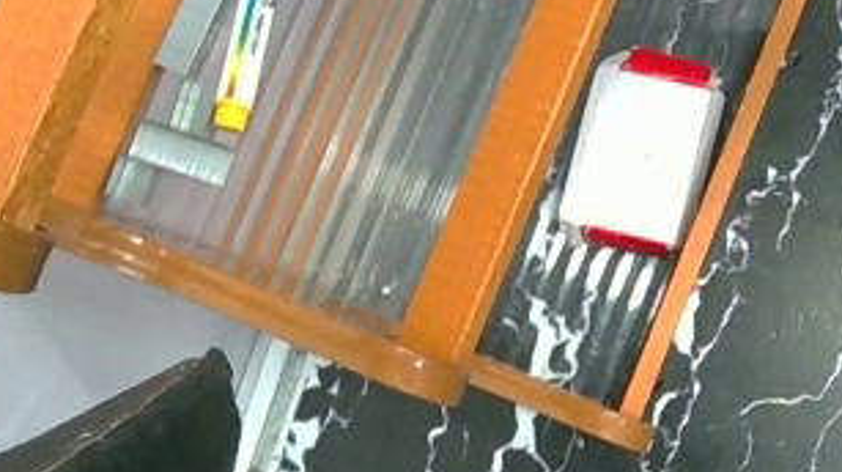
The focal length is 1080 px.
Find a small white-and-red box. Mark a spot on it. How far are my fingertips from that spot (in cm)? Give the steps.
Where the fingertips would meet: pixel (545, 385), depth ≈ 14.9 cm
Small white-and-red box: pixel (654, 105), depth ≈ 43.1 cm
Forward = object depth - fingertip depth = 43.1 - 14.9 = 28.2 cm
Right of the fingertips ≈ 4.0 cm
Down from the fingertips ≈ -7.6 cm
Distance = √(forward² + right² + down²) = √(28.2² + 4.0² + (-7.6)²) = 29.5 cm
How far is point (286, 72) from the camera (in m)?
0.32
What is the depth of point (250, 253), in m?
0.32
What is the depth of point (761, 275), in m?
0.44
